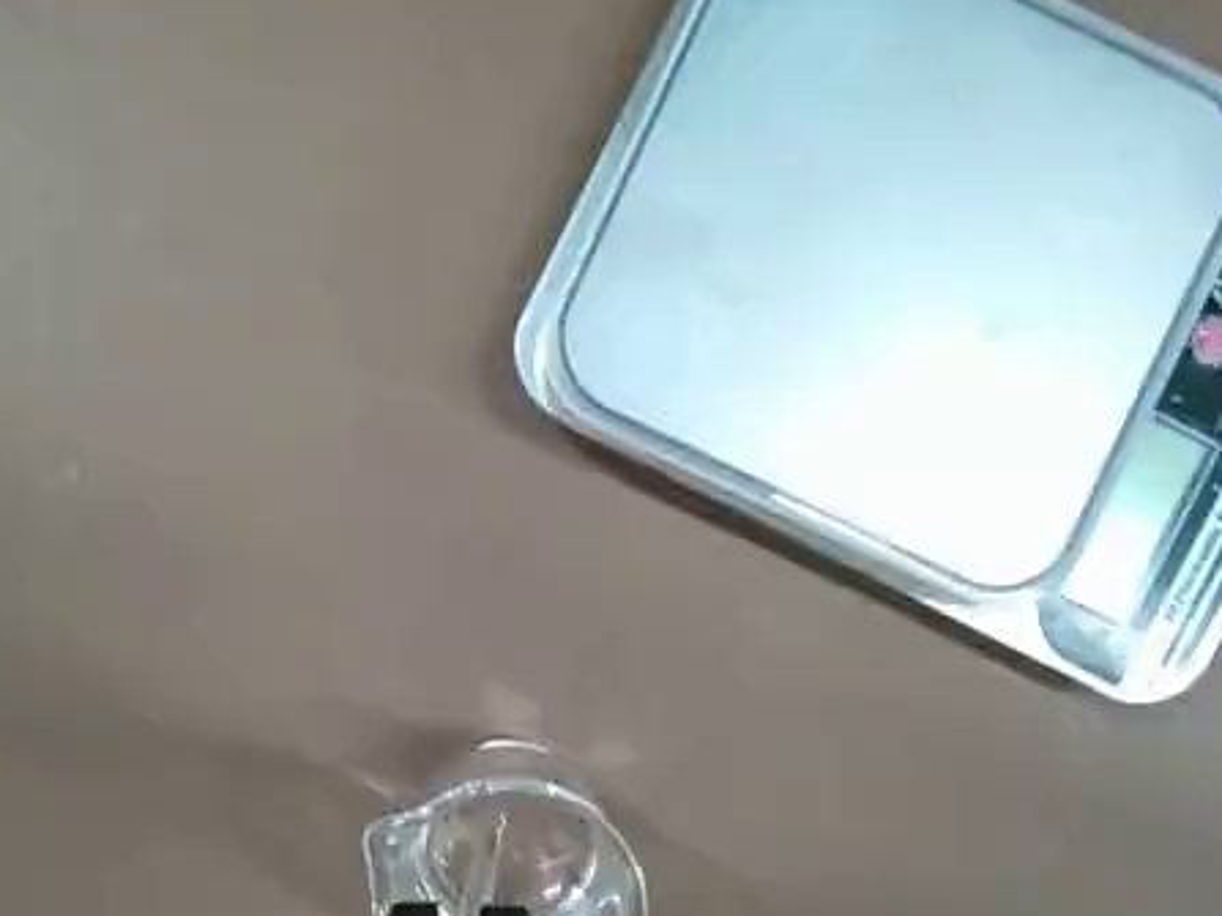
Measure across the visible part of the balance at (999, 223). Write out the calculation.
Actual span ≈ 14.7 cm
Edge pixels: (831, 560), (1102, 19)
Apparent span = √((1102 − 831)² + (560 − 19)²) = 605 px
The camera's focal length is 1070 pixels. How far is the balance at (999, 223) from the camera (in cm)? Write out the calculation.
Depth = focal length × actual span ÷ apparent span = 1070 × 14.7 ÷ 605 = 26.0 cm
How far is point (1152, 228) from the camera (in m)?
0.259
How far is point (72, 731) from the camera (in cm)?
29.6
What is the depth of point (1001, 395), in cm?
26.0
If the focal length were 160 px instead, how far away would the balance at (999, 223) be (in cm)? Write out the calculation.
Depth = focal length × actual span ÷ apparent span = 160 × 14.7 ÷ 605 = 3.9 cm
